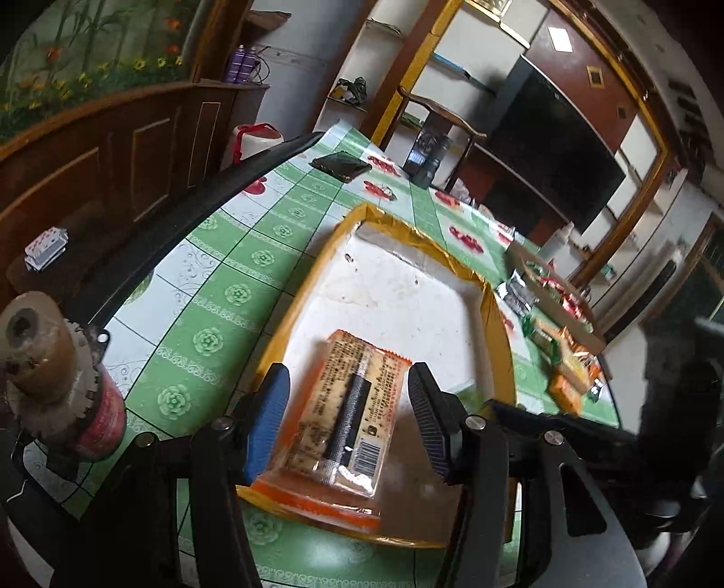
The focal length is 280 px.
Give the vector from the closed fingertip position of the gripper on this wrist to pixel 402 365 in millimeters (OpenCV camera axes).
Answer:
(39, 14, 62)

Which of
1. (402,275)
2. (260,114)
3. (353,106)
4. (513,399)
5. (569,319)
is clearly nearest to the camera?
(513,399)

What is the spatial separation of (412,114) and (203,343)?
5.572ft

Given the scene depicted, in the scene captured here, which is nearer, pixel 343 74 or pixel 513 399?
pixel 513 399

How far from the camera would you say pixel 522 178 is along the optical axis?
1403 millimetres

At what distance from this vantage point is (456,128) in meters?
1.391

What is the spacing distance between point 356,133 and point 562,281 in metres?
0.651

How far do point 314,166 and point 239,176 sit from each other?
0.172 m

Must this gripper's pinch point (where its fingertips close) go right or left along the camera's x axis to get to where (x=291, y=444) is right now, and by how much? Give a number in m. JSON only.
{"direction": "left", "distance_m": 0.028}

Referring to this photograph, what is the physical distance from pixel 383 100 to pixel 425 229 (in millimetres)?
1246

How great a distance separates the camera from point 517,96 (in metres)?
1.048

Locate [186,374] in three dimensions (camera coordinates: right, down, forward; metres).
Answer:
(-0.097, 0.047, 0.143)

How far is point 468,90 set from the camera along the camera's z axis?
1201 millimetres

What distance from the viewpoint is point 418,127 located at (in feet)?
4.508

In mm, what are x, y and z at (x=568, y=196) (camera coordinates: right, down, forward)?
(1532, -705, 1400)

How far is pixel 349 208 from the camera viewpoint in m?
0.380

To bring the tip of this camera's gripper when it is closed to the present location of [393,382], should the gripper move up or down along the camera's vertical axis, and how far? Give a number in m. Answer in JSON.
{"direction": "down", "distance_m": 0.022}

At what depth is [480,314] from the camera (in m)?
0.296

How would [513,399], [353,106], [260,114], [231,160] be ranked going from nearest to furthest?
[513,399], [231,160], [353,106], [260,114]

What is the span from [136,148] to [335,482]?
1.184m

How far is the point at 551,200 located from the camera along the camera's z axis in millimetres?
1455

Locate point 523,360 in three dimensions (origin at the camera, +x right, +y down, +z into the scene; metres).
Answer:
(0.231, 0.083, 0.309)

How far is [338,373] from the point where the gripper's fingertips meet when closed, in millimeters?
39

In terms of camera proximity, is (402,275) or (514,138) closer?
(402,275)

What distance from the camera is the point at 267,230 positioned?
0.883 feet

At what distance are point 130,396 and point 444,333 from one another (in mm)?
271
